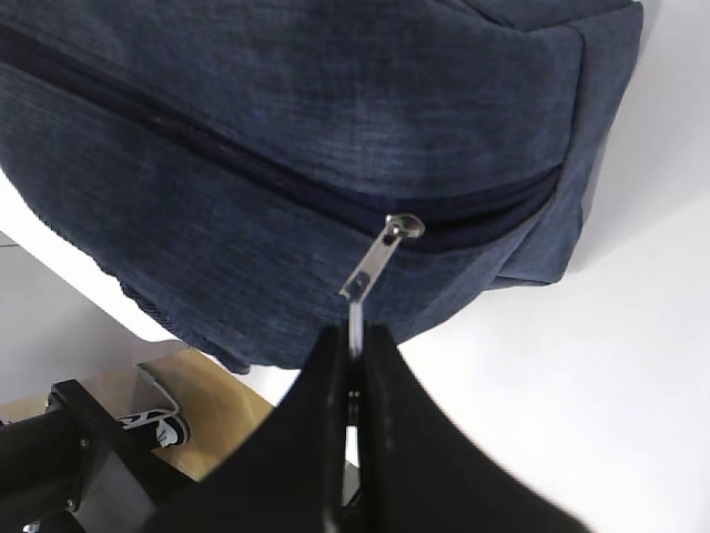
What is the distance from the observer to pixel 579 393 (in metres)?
0.288

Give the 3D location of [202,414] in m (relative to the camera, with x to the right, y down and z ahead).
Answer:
(-0.491, 0.533, 1.733)

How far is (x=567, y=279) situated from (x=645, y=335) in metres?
0.044

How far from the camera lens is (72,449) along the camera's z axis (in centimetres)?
54.4

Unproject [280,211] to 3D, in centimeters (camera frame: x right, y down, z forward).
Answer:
(-2.1, -0.9, 14.5)

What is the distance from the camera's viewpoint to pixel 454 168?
14.0 cm

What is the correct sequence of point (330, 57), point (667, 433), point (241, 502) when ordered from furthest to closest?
1. point (667, 433)
2. point (330, 57)
3. point (241, 502)

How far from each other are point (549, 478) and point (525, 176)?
0.212 metres

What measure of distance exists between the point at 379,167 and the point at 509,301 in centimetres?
19.4

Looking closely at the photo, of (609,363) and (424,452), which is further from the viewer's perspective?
(609,363)

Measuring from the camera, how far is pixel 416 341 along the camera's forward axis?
0.343 metres

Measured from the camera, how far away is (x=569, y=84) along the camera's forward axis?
6.72 inches

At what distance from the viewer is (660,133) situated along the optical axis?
0.837 feet

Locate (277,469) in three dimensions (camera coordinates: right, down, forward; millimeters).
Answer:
(-10, 28, 68)

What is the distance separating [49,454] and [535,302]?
48.2 centimetres

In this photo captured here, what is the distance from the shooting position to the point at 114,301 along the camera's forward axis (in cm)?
52.9

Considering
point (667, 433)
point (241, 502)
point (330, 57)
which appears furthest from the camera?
point (667, 433)

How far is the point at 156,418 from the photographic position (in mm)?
1795

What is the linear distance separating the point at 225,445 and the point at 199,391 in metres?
0.187

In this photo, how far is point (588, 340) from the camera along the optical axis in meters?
0.283

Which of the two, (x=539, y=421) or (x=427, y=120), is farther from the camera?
(x=539, y=421)

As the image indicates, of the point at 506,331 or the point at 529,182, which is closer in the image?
the point at 529,182

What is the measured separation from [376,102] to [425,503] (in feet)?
0.307
